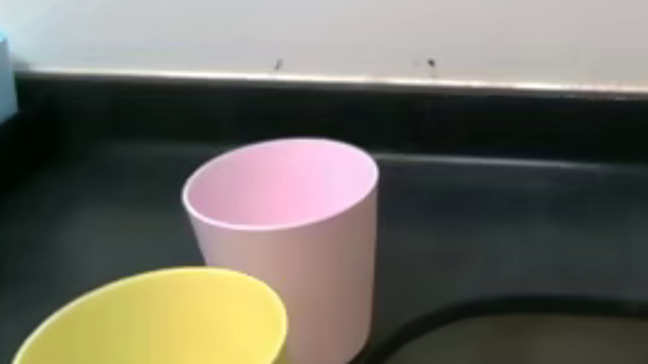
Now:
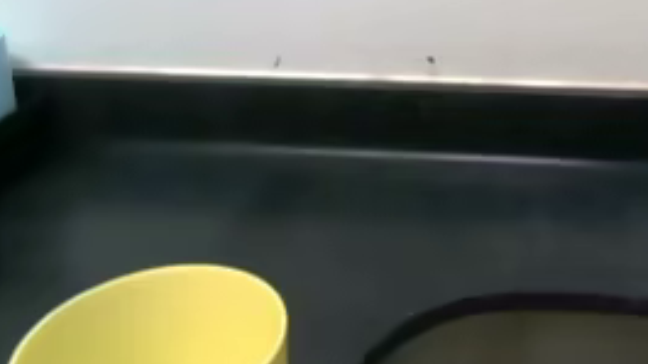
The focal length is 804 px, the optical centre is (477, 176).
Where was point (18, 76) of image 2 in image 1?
[20, 79]
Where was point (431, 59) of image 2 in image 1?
[432, 63]
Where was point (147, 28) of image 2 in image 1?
[149, 31]
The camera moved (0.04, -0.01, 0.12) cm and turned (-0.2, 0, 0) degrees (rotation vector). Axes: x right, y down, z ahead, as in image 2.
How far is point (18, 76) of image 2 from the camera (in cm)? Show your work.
Match in image 1: (20, 79)
Lens distortion: small
Without the rotation = (20, 79) rotated by (0.2, 0, 0) degrees = (20, 76)
Shift in x = 20 - 18 = 2 px, too small to triangulate
Estimated depth ≈ 51.3 cm
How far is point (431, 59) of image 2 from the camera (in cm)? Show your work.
Match in image 1: (432, 63)
Lens distortion: small
Without the rotation = (432, 63) rotated by (0.2, 0, 0) degrees = (432, 60)
Shift in x = 432 - 431 = 1 px, too small to triangulate
Estimated depth ≈ 50.1 cm
